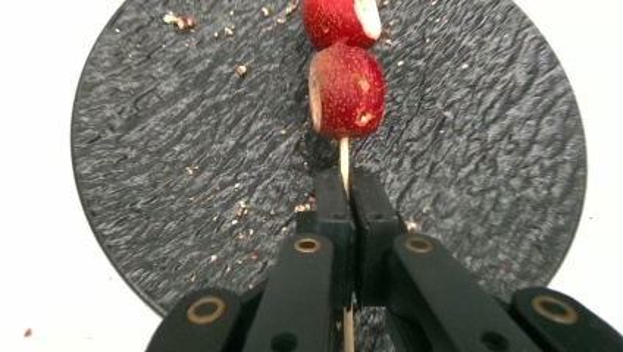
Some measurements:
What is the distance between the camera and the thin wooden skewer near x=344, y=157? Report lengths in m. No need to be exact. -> ~0.10 metres
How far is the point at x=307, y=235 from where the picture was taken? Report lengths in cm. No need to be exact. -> ~8 centimetres
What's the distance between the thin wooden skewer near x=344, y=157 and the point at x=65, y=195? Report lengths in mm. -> ~118 millimetres
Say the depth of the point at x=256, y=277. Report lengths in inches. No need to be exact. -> ~4 inches
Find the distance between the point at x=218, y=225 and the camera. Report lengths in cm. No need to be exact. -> ~12 centimetres
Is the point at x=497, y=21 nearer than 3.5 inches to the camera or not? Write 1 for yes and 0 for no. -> 0
